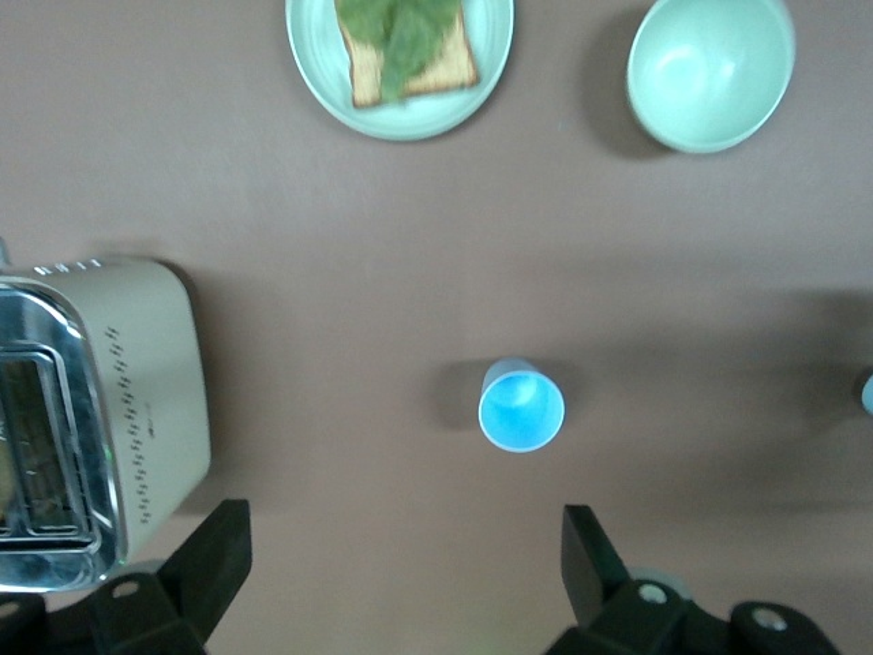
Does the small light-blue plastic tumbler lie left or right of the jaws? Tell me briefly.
Right, as far as I can tell.
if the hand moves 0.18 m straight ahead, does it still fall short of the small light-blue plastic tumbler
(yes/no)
yes
